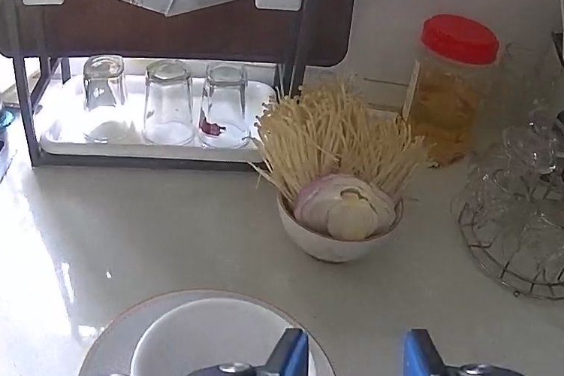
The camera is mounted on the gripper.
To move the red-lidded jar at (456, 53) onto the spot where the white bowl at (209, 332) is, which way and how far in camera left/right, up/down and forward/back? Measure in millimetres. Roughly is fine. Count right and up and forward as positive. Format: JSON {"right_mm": -214, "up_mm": -262, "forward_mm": -232}
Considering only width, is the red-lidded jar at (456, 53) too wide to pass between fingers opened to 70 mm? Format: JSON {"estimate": true}
